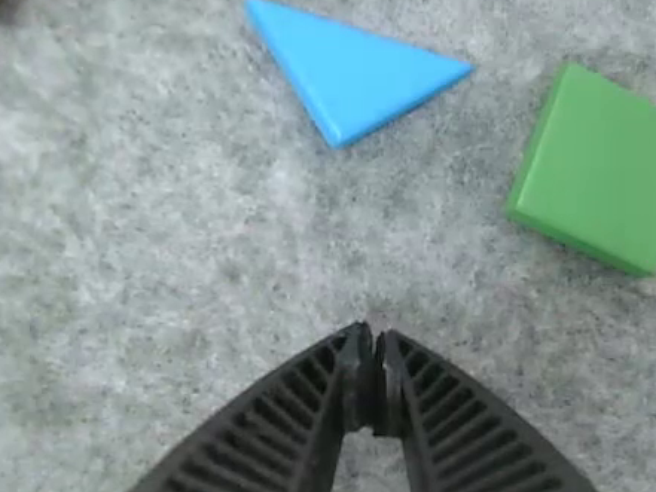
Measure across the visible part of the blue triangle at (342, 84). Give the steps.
Physical size ≈ 2.4 cm
Endpoints: (325, 139), (360, 30)
Size in the image = sqrt((360 - 325)^2 + (139 - 30)^2) = 114 px
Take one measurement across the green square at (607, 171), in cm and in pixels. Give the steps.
Physical size ≈ 3.6 cm
Endpoints: (574, 246), (641, 98)
Size in the image = sqrt((641 - 574)^2 + (246 - 98)^2) = 162 px
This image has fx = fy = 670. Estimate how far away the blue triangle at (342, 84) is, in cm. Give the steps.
Depth = focal length * physical size / size in the image = 670 * 2.4 / 114 = 14.1 cm
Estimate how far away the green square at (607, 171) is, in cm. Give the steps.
Depth = focal length * physical size / size in the image = 670 * 3.6 / 162 = 14.9 cm
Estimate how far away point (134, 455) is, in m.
0.13
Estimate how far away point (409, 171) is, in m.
0.14
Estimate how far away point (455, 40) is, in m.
0.15
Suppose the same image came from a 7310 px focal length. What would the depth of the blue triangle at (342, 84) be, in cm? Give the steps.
Depth = focal length * physical size / size in the image = 7310 * 2.4 / 114 = 153.9 cm
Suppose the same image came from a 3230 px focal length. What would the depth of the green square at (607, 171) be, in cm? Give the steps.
Depth = focal length * physical size / size in the image = 3230 * 3.6 / 162 = 71.8 cm
